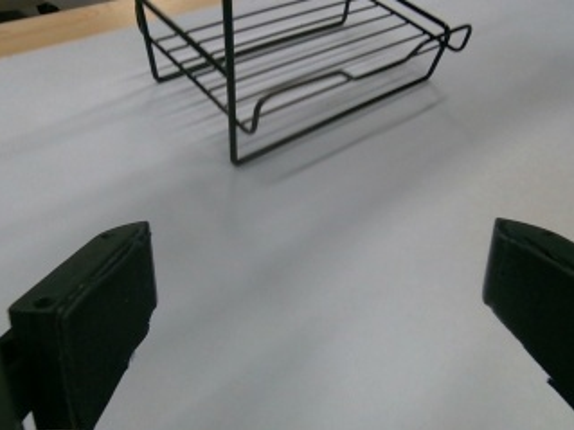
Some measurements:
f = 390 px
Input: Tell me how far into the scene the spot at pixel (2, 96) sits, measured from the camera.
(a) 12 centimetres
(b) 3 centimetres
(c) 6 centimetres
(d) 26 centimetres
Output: d
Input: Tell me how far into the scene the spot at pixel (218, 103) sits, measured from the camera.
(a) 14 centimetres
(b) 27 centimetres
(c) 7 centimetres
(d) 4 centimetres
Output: b
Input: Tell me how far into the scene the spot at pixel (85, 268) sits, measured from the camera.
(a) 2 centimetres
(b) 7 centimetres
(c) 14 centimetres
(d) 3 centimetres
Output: b
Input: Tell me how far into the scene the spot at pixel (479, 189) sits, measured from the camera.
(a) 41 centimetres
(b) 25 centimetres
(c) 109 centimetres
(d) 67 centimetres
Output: b
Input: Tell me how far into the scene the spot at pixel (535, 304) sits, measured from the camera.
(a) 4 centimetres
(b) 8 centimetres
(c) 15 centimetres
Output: b
